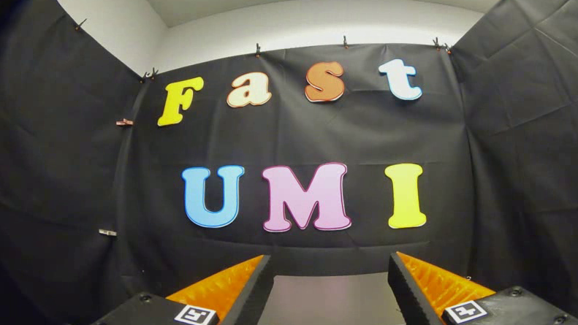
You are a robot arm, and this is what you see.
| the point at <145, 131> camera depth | 124cm |
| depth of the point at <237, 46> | 173cm |
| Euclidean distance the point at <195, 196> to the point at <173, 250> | 32cm |
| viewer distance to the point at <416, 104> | 97cm |
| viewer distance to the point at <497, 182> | 69cm |
